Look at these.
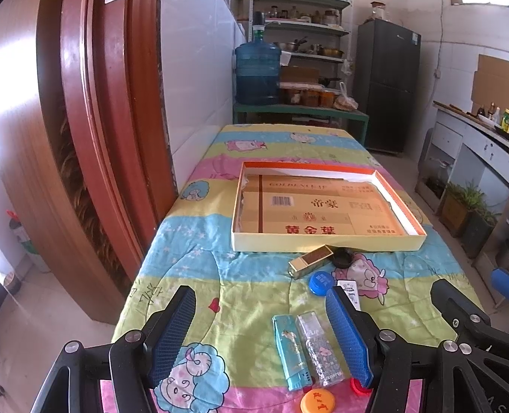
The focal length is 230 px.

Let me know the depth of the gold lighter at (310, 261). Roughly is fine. 270 millimetres
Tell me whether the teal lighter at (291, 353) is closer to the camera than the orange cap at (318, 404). No
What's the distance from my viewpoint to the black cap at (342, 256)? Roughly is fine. 284 millimetres
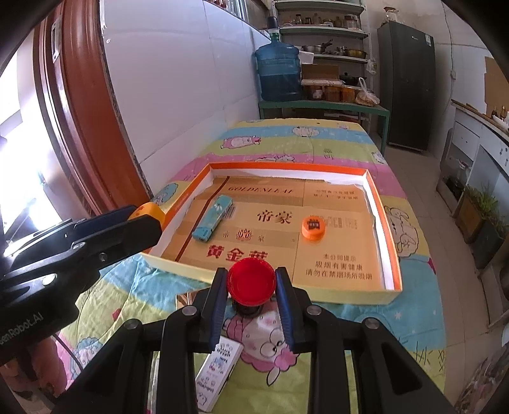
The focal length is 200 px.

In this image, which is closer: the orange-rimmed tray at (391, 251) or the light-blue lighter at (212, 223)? The orange-rimmed tray
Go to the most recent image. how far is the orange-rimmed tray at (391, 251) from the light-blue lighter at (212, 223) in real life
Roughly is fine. 228 millimetres
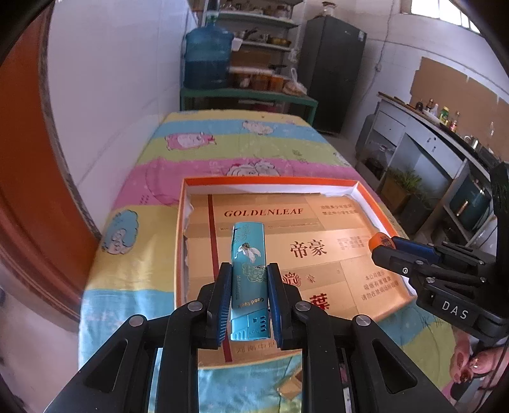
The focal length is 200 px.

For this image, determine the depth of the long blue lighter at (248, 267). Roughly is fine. 116 millimetres
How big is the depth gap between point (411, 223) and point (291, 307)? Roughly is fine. 908 millimetres
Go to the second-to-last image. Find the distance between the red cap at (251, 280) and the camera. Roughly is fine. 113 millimetres
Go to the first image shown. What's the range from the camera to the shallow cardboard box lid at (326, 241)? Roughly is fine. 290 millimetres
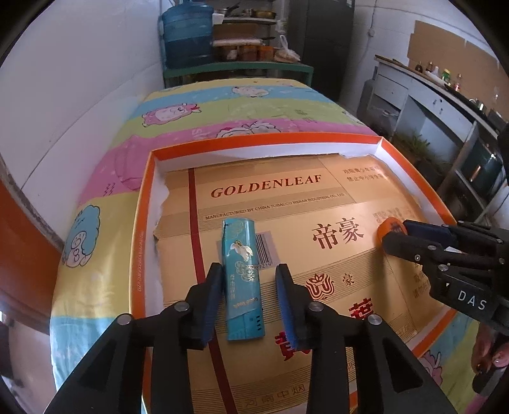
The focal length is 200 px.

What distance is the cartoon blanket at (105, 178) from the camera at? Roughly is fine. 193 millimetres
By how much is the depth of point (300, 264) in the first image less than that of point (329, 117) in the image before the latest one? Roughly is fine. 1688 millimetres
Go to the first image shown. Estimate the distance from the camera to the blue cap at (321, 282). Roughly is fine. 248 millimetres
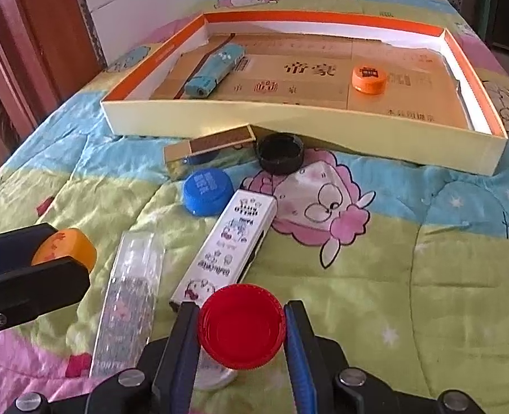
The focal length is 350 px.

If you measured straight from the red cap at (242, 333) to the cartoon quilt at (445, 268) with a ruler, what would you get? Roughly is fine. 114 millimetres
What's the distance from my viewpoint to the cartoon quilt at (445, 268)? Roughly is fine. 159 millimetres
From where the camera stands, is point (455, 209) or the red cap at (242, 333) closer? The red cap at (242, 333)
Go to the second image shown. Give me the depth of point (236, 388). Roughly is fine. 124 millimetres
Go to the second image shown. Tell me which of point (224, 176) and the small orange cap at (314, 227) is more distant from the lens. Point (224, 176)
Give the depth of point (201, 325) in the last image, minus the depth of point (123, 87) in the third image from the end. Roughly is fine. -122 millimetres
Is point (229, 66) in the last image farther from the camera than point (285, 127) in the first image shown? No
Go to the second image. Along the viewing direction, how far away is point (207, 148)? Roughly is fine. 531 millimetres
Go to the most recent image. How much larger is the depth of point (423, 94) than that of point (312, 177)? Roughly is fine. 57 millimetres
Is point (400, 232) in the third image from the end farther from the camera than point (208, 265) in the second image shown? Yes
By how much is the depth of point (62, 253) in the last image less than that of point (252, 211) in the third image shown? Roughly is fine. 147 millimetres
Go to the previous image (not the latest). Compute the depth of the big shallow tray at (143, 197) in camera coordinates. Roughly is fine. 133 millimetres
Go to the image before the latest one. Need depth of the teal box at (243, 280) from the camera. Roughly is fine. 112 millimetres
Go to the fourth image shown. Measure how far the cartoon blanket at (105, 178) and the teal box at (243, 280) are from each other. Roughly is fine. 214 millimetres
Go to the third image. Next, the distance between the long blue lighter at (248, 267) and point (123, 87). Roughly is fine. 360 millimetres
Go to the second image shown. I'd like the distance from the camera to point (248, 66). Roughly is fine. 806 millimetres
